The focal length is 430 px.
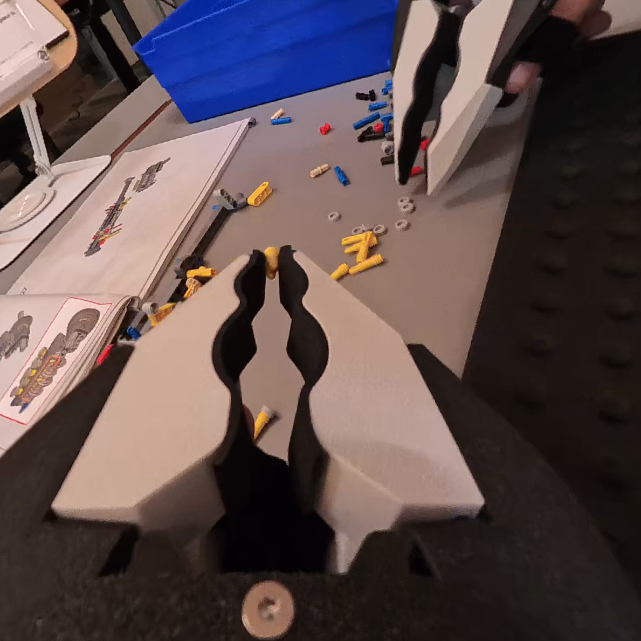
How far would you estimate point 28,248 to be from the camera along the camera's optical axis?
0.46 meters

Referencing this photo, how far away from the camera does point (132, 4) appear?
4.13 metres

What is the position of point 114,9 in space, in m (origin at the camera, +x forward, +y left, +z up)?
(0.704, 0.362, 0.541)

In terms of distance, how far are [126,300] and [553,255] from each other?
0.26m

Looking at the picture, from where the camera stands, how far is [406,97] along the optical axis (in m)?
0.27

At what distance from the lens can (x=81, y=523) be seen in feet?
0.20

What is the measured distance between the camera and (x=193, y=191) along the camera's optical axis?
40.2 cm

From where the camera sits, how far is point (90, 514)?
0.200 ft

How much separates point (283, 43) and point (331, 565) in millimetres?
450

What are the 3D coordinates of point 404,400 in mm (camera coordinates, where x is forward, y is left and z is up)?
(85, -15, -15)

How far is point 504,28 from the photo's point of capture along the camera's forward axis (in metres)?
0.22

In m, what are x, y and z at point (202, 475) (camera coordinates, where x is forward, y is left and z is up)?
(0.068, 0.019, -0.025)

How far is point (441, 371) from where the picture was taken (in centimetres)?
9.3

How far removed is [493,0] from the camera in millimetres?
220
